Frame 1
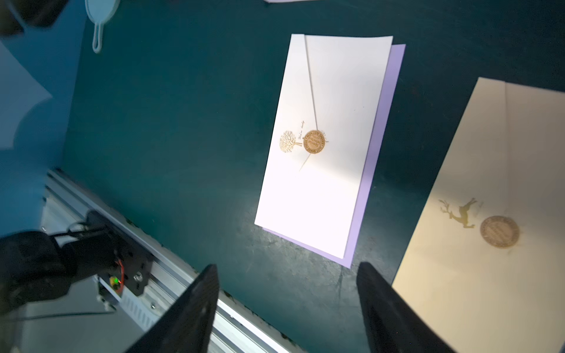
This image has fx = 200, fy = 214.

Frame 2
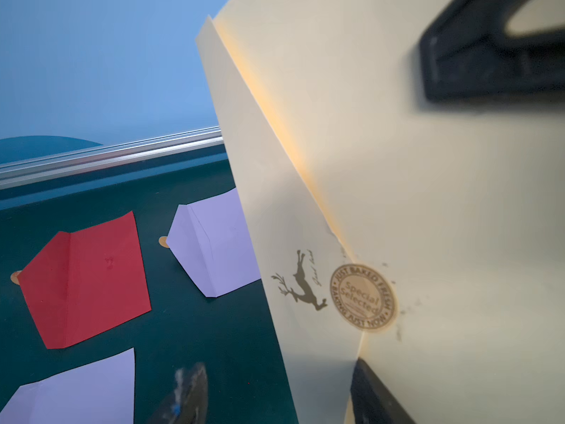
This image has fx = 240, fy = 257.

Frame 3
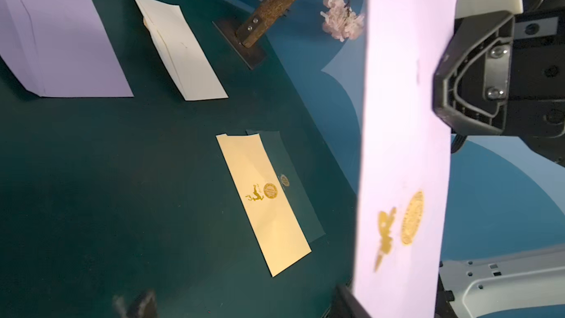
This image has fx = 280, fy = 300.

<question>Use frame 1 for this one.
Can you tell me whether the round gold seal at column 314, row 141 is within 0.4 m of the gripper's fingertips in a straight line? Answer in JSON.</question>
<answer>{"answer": true}</answer>
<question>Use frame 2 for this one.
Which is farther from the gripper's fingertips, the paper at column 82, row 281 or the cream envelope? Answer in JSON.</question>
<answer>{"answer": "paper"}</answer>
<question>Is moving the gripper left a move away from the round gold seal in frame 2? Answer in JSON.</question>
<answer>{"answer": true}</answer>
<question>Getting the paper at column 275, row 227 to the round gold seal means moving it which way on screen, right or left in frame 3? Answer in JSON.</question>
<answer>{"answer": "right"}</answer>
